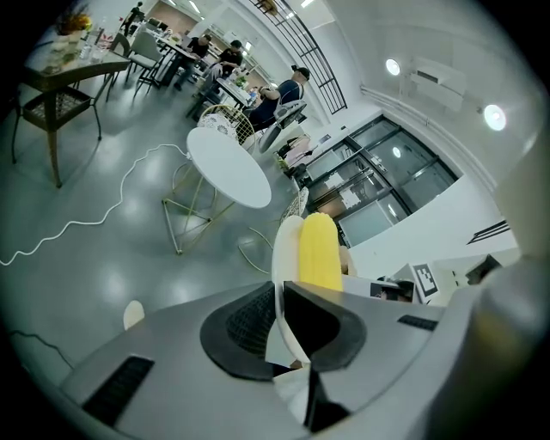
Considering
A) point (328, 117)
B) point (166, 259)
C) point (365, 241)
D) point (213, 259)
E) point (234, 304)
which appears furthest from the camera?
point (328, 117)

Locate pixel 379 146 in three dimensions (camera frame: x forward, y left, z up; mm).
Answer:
(3522, -3595, 2568)

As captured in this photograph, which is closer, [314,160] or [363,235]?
[363,235]

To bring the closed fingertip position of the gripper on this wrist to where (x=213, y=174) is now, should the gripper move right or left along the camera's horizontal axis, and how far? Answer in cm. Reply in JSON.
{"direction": "left", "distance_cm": 23.3}

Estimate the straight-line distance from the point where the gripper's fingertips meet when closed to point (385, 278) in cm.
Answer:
21.3

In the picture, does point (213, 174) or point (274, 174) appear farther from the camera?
point (274, 174)

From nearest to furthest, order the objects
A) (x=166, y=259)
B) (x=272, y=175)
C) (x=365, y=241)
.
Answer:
(x=166, y=259), (x=365, y=241), (x=272, y=175)

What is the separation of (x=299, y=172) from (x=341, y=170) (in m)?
1.540

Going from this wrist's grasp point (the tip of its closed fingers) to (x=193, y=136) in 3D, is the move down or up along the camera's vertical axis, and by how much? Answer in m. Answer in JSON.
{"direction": "up", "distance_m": 0.384}

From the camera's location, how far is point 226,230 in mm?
1189

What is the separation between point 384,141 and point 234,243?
5664 mm

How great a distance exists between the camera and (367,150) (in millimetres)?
3746

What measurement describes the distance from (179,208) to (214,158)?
67.3cm

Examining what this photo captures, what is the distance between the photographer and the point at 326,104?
4000 millimetres

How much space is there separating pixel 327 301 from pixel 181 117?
8.236ft

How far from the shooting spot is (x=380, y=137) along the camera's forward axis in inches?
140.06

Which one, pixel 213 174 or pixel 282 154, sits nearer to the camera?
pixel 213 174

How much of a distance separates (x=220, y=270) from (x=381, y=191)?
4.387 m

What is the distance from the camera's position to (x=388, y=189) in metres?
3.076

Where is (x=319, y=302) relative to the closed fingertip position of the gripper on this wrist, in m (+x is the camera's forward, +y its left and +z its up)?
(-0.041, -0.018, 0.002)

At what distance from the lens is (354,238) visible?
10.972 ft

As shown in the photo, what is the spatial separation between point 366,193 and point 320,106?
151.53 inches

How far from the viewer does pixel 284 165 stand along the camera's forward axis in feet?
15.228

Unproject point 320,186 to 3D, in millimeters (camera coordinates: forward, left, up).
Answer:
(4455, -1540, 1196)

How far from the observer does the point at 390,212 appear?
294.9cm

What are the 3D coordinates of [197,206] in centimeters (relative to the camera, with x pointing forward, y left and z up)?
(103.5, 69.9, 11.2)

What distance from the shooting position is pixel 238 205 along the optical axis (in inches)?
60.73
